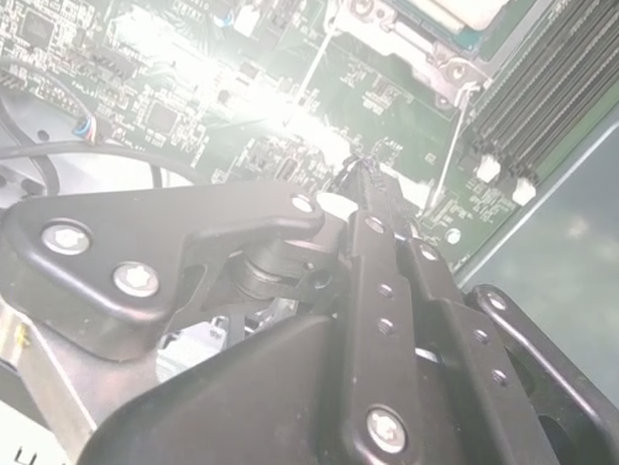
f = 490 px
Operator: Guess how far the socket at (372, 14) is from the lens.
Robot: about 0.188 m
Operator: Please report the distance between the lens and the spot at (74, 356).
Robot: about 0.072 m
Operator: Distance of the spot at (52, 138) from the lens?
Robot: about 0.246 m
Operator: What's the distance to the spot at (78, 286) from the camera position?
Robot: about 0.068 m
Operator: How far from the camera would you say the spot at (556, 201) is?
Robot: about 0.214 m
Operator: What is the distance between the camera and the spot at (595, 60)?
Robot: about 0.193 m
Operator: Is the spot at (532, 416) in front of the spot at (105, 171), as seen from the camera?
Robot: yes
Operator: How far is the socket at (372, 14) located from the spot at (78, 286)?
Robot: about 0.161 m
